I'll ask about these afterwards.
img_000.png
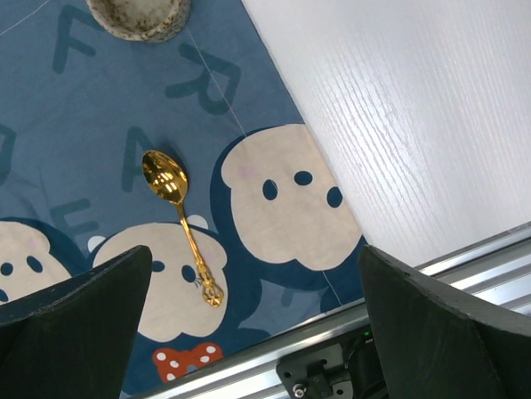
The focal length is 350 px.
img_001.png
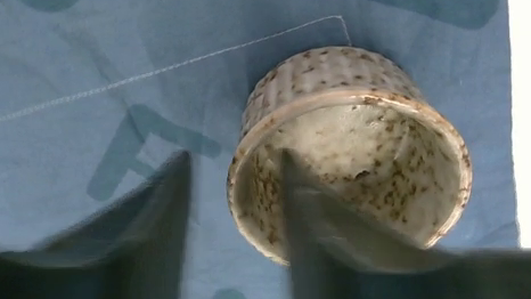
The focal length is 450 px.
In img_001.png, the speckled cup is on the right.
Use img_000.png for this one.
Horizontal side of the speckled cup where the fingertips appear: right
